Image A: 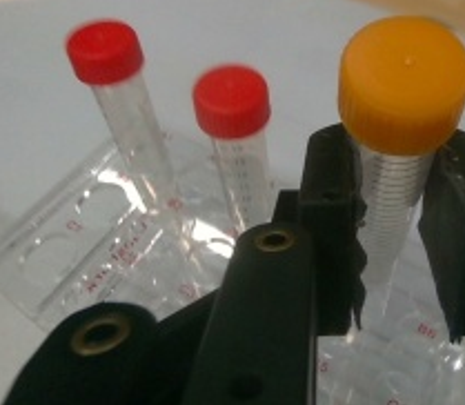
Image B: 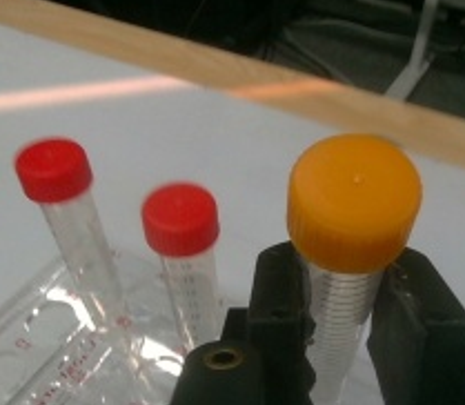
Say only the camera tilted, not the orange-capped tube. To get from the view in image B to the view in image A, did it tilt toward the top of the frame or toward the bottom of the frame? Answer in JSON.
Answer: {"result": "toward the bottom of the frame"}
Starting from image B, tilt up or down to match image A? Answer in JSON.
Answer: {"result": "down"}
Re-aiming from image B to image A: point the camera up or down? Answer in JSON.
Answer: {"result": "down"}
